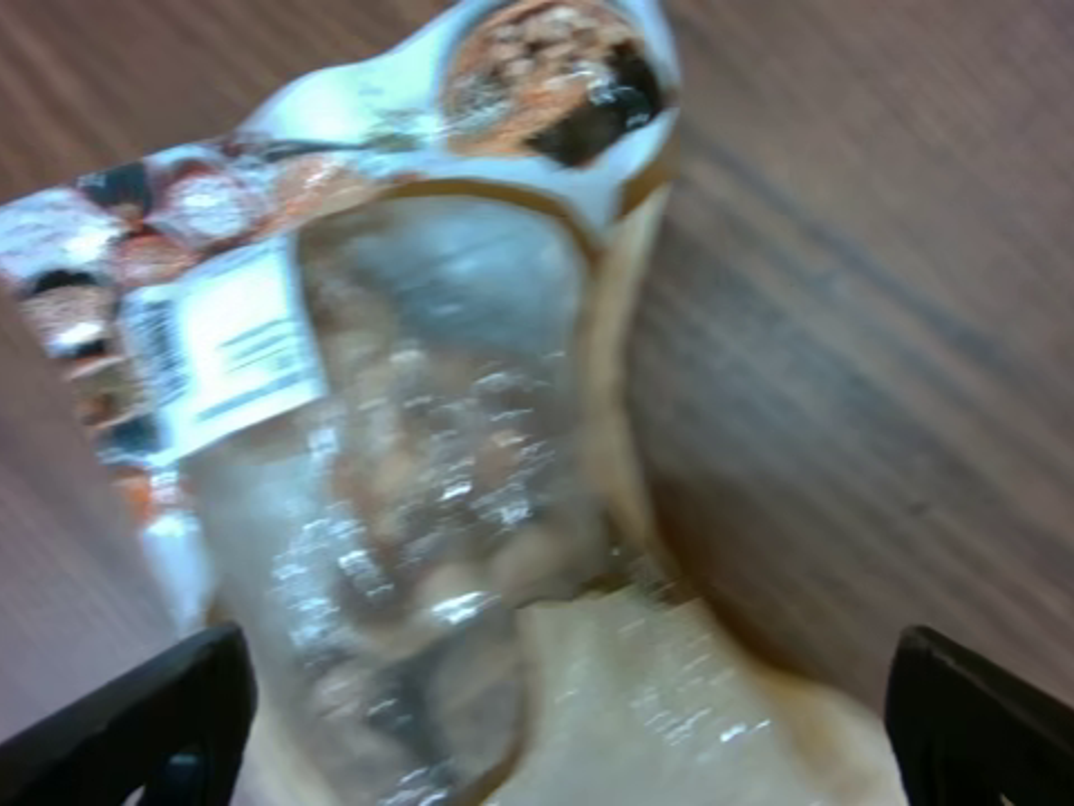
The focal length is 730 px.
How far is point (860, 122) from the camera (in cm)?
16.7
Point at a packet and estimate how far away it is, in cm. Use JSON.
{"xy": [327, 292], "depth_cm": 13.9}
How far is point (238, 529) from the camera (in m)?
0.153
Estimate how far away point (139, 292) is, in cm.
15.7
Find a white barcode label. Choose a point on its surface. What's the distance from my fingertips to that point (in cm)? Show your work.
Where the fingertips would meet: at (564, 666), depth ≈ 9.5 cm
White barcode label: at (218, 325), depth ≈ 14.3 cm
Ahead = object depth − fingertip depth = 14.3 − 9.5 = 4.8 cm
Right of the fingertips ≈ -6.9 cm
Down from the fingertips ≈ -5.0 cm
Straight-line distance = √(ahead² + right² + down²) = √(4.8² + (-6.9)² + (-5.0)²) = 9.8 cm
